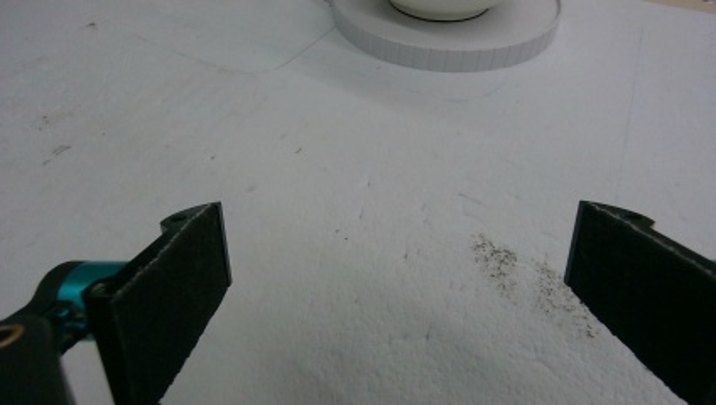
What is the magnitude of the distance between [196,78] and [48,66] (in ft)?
0.35

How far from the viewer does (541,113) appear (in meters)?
0.21

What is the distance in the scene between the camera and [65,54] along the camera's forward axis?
9.89 inches

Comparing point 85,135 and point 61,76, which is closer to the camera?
point 85,135

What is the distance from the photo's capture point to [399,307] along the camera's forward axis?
13.9 centimetres

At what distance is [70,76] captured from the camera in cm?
23.5

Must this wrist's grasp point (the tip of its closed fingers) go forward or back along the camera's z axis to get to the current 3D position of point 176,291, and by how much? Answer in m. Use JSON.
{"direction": "back", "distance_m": 0.043}

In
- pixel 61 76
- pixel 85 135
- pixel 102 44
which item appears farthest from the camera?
pixel 102 44

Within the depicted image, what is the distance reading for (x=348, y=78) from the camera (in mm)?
230

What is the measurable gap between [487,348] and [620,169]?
4.74 inches

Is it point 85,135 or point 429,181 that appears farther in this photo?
point 85,135

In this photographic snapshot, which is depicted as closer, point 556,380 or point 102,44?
point 556,380

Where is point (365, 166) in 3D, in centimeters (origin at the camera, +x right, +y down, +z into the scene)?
(0.4, -1.8, 18.3)

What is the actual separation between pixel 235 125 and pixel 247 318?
111 millimetres

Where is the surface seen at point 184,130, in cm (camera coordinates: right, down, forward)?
(-9.5, -3.9, 20.0)

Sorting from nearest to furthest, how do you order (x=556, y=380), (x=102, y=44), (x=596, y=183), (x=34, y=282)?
(x=556, y=380)
(x=34, y=282)
(x=596, y=183)
(x=102, y=44)

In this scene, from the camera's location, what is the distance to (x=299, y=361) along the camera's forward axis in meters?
0.13

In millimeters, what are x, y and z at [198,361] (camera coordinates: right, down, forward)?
(-55, 56, 127)

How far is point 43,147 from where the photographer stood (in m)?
0.19

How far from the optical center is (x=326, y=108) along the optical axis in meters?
0.21

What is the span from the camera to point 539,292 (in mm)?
142

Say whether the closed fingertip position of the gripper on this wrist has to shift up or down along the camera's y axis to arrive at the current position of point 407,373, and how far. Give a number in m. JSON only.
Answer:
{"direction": "down", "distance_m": 0.052}

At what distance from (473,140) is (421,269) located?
0.08 metres

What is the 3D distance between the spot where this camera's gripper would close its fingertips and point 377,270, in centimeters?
4.2

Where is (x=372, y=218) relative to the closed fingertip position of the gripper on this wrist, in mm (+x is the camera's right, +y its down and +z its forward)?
(-2, 1, 52)

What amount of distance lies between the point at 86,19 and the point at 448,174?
0.30m

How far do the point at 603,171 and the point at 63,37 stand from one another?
1.188 feet
